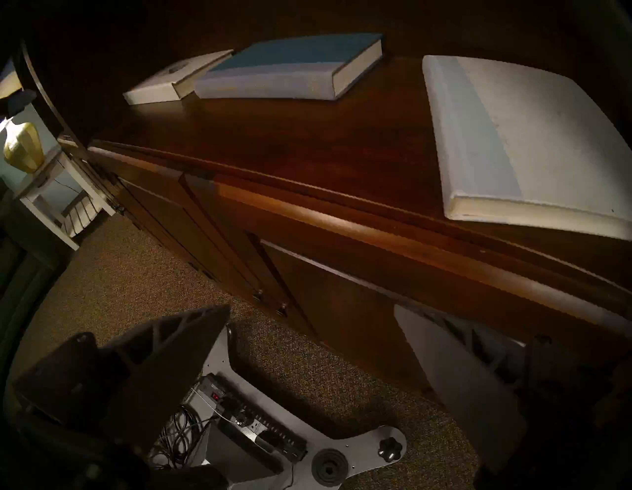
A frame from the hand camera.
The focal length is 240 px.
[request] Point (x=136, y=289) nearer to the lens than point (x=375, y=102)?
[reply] Nope.
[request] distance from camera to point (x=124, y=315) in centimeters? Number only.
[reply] 106.5
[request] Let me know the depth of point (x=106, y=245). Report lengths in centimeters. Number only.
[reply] 140.7
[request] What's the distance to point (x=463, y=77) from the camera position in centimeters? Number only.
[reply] 19.3
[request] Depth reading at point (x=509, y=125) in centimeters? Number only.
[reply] 14.0
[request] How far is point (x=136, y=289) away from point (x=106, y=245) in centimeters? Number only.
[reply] 57.0
